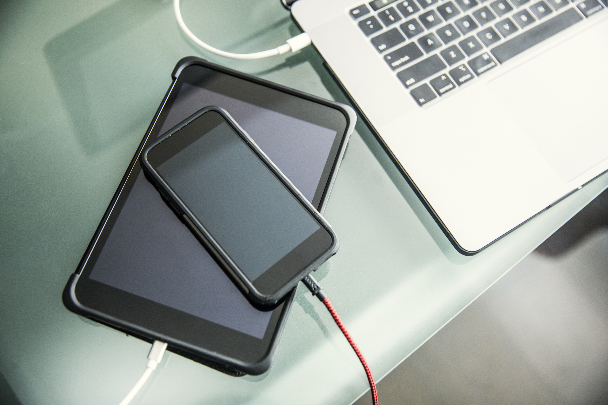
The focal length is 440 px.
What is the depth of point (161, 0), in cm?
43.3
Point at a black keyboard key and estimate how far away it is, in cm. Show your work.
Location: (535, 35)
Edge pixels: (494, 56), (578, 13)
Span in pixels = √((578 − 494)² + (56 − 13)²) = 94 px
True span ≈ 8.9 cm
Depth = focal length × true span / span in pixels = 440 × 8.9 / 94 = 41.7 cm
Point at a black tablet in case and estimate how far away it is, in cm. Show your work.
Location: (165, 251)
Edge pixels: (141, 336), (282, 86)
Span in pixels = √((282 − 141)² + (336 − 86)²) = 287 px
True span ≈ 22.7 cm
Depth = focal length × true span / span in pixels = 440 × 22.7 / 287 = 34.8 cm
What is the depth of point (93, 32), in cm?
41.9
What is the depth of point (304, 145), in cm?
37.6
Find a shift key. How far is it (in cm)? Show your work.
Location: (421, 70)
Edge pixels: (401, 80), (442, 61)
Span in pixels = √((442 − 401)² + (80 − 61)²) = 45 px
True span ≈ 4.0 cm
Depth = focal length × true span / span in pixels = 440 × 4.0 / 45 = 39.1 cm
